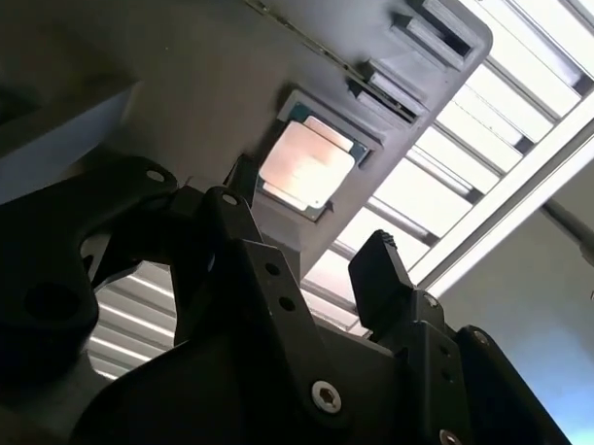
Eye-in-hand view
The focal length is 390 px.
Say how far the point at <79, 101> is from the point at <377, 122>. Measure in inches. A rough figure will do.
6 in
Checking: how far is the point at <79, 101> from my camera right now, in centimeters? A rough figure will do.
16 cm
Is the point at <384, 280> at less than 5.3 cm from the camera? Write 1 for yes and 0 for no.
0
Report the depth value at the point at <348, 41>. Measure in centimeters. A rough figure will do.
19 cm
